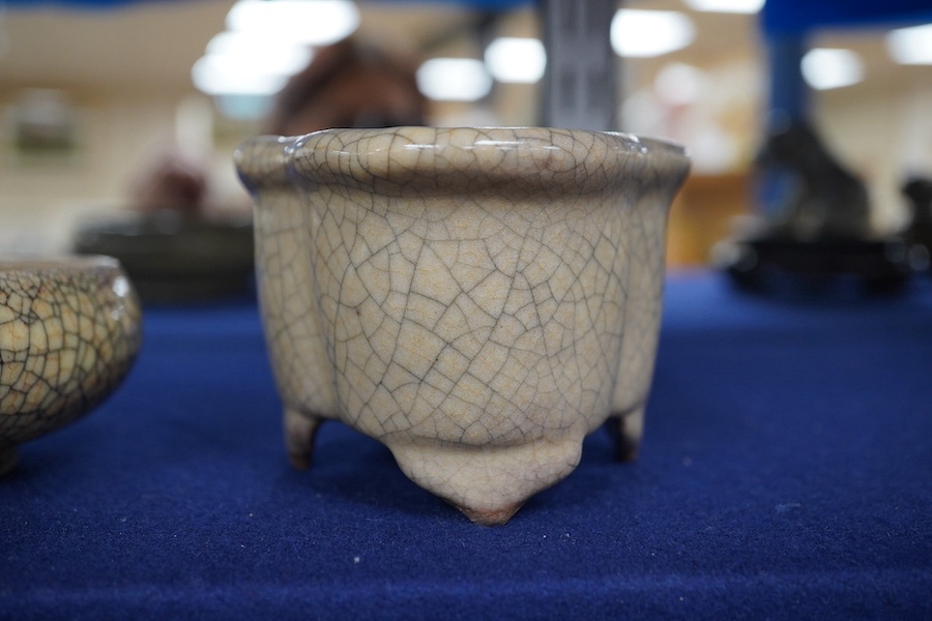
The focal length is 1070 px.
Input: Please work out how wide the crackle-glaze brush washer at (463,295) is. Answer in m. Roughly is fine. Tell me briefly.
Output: The crackle-glaze brush washer at (463,295) measures 0.11 metres across.
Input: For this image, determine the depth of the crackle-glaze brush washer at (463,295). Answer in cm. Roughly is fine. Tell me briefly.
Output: The crackle-glaze brush washer at (463,295) has a depth from the camera of 28 centimetres.
